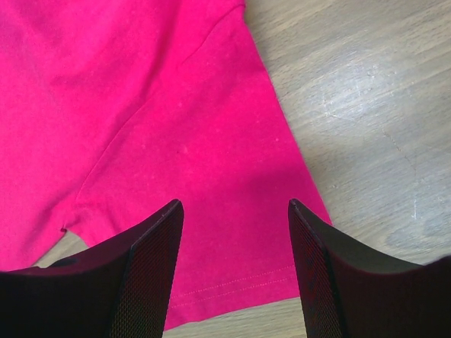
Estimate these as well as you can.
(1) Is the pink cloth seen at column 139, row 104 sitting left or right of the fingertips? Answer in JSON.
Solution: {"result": "left"}
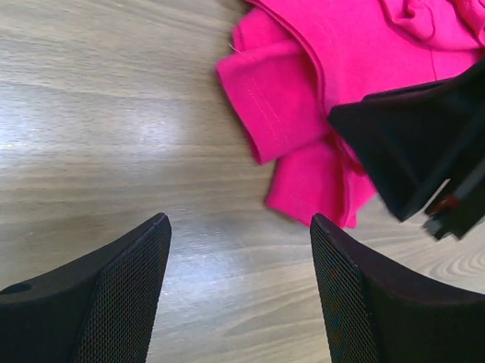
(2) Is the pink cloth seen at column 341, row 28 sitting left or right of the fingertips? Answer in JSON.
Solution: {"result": "right"}
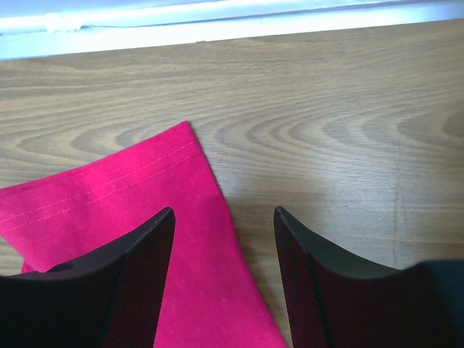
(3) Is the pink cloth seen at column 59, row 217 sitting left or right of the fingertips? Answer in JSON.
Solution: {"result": "left"}
